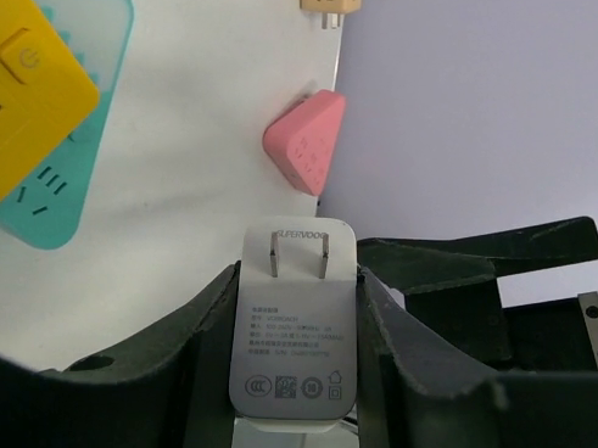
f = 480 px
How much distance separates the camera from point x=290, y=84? Approx. 0.550 metres.
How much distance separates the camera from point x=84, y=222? Approx. 0.304 metres.
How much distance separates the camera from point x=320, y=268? Approx. 0.129 metres.
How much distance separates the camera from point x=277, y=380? Approx. 0.117 metres.
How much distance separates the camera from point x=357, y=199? Approx. 0.797 metres.
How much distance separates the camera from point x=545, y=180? Approx. 0.677 metres.
